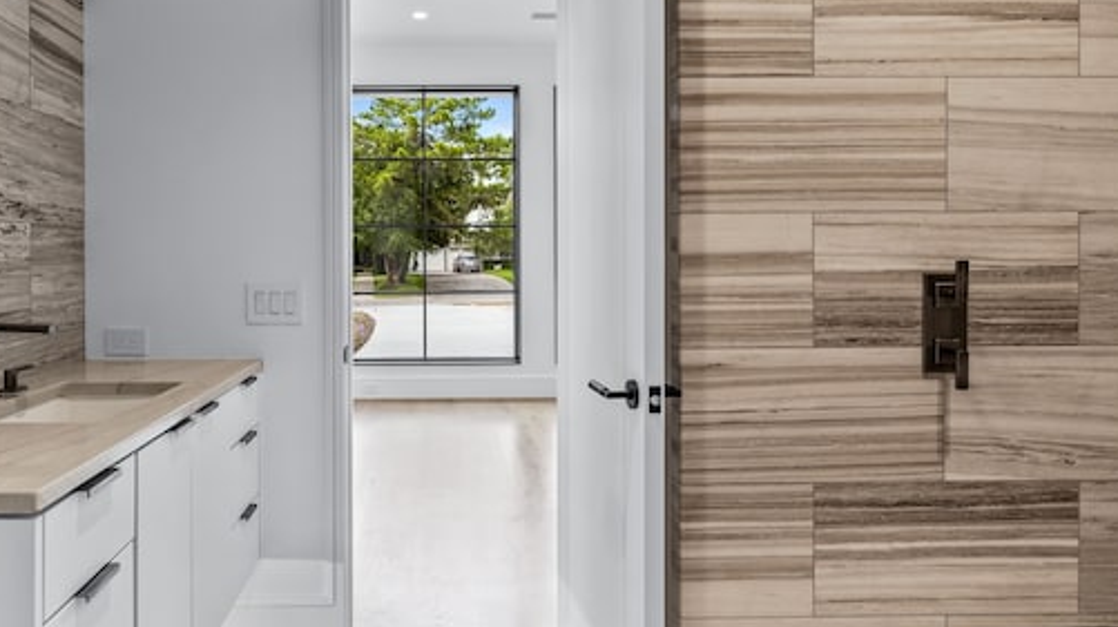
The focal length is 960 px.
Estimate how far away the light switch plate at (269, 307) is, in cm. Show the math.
Opposite edges: (244, 304), (301, 304)
Actual span ≈ 16.8 cm
Span in pixels = 301 − 244 = 57 px
Distance = focal length × actual span / span in pixels = 960 × 16.8 / 57 = 282.9 cm
